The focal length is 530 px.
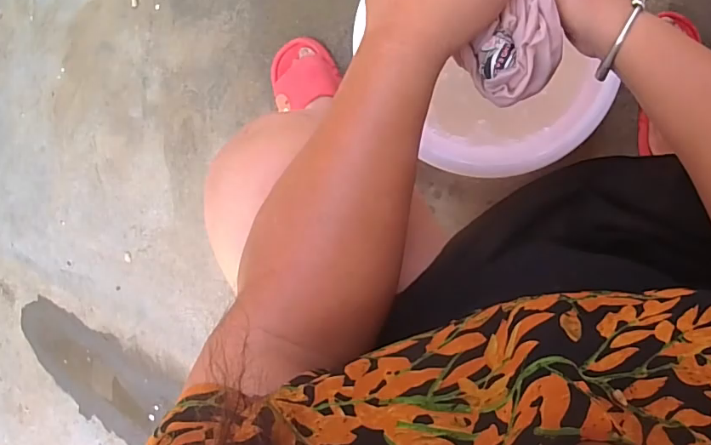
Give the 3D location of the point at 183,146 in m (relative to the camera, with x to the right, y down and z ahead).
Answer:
(-0.304, -0.124, 0.875)

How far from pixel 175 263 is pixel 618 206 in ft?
2.466

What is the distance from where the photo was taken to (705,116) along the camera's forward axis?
25.0 cm

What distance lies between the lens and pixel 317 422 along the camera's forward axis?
8.84 inches

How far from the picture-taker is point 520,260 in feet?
1.332

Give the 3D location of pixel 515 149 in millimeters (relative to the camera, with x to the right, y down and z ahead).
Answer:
(211, -96, 668)

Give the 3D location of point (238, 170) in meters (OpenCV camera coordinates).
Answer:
(-0.078, -0.033, 0.341)

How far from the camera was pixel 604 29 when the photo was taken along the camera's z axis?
0.949 ft

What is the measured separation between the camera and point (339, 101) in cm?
30.6

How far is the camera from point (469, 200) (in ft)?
2.541

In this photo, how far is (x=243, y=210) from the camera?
337 mm

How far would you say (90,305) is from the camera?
1011 mm

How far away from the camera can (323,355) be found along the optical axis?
282mm

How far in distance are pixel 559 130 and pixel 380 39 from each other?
45.2cm
